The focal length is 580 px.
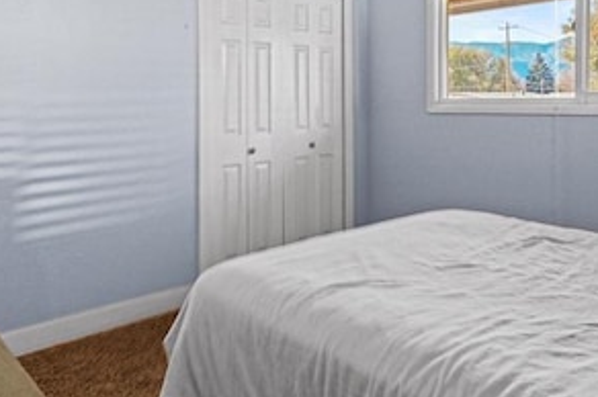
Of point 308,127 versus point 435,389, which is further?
point 308,127

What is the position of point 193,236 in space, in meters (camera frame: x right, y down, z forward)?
(-0.63, 0.21, 3.50)

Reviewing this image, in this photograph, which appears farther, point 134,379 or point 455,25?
point 455,25

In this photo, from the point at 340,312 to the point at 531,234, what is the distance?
3.56ft

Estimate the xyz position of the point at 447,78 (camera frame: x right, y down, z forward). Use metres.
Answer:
(1.00, -0.82, 3.86)

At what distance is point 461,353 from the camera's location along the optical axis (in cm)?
129

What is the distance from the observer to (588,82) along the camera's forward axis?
3144 mm

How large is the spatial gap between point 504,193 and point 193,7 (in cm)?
217

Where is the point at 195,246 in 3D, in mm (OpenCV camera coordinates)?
(-620, 268, 3516)

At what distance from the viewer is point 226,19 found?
3.44 m

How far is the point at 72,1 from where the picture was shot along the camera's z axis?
2796 mm

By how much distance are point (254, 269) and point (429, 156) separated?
8.03 ft

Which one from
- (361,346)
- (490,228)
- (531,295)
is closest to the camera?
(361,346)

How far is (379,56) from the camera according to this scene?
4.21 meters

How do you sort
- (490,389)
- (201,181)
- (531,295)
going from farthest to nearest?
(201,181), (531,295), (490,389)

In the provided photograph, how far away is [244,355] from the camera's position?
1.64m

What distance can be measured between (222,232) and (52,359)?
3.92 ft

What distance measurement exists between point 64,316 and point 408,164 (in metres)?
2.40

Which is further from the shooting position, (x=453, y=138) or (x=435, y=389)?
(x=453, y=138)

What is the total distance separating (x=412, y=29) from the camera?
12.9 feet

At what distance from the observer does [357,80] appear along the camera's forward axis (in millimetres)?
4248

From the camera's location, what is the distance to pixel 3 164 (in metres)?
2.68

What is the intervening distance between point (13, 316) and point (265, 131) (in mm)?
1780
